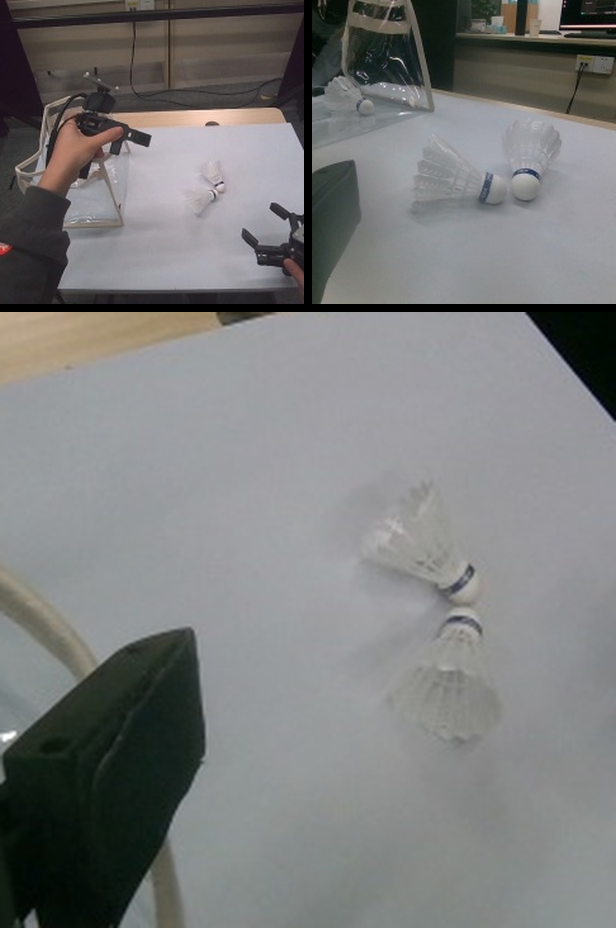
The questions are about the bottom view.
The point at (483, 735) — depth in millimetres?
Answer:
358 mm.
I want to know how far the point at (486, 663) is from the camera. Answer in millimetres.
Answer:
384 mm.
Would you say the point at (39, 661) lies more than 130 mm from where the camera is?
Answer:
Yes.
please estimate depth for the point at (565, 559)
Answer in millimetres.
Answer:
438 mm.
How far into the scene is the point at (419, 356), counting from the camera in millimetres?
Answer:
475 mm.
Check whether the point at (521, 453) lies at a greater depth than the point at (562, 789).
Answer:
Yes.
